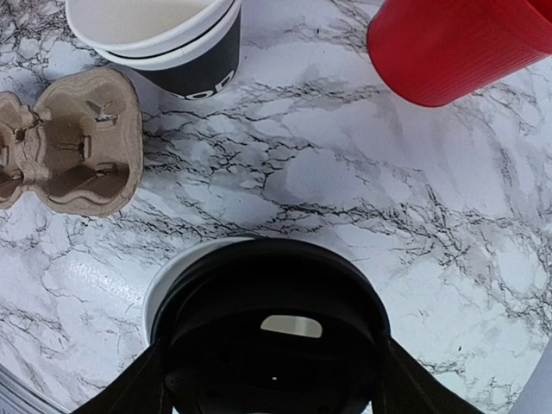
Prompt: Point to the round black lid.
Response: <272, 336>

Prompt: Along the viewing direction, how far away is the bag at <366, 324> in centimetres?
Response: not in view

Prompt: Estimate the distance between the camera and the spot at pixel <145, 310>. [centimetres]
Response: 22.1

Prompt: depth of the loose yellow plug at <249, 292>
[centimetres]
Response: not in view

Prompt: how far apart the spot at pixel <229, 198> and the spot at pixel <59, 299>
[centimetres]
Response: 19.4

